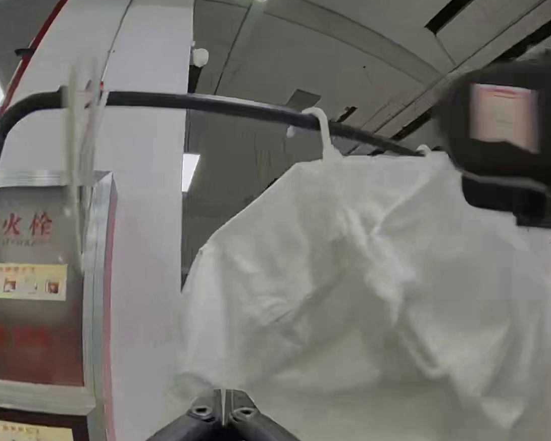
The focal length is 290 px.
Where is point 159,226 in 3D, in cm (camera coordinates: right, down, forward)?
(-49.7, 1.5, 117.0)

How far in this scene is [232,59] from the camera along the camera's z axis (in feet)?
11.458

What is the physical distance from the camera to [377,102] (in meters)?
4.457

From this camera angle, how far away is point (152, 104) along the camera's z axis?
31.3 centimetres

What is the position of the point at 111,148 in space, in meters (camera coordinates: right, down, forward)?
(-0.750, -0.370, 1.187)

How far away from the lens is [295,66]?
3742 mm

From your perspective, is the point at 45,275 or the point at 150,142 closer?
the point at 45,275

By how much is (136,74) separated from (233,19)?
7.033 ft

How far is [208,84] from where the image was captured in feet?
12.554

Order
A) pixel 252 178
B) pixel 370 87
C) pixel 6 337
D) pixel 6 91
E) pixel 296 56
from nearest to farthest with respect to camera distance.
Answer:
pixel 6 337
pixel 6 91
pixel 296 56
pixel 370 87
pixel 252 178

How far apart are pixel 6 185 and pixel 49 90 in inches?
30.12

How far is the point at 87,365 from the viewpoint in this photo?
2.227 ft

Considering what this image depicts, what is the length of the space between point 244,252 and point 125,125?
1285mm

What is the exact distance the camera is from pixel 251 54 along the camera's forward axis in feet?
11.351

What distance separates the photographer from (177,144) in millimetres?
1352

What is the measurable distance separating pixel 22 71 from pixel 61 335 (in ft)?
5.802

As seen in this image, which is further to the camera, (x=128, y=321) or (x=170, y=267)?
(x=170, y=267)

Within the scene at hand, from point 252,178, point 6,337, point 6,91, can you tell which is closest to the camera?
point 6,337

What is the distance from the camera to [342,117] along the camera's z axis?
4.794m

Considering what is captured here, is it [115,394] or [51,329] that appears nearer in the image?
[51,329]

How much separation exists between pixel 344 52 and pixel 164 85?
3.036 meters

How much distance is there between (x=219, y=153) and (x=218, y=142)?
0.242 meters

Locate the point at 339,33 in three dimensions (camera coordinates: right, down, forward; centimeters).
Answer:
(91.1, -243.7, 326.9)
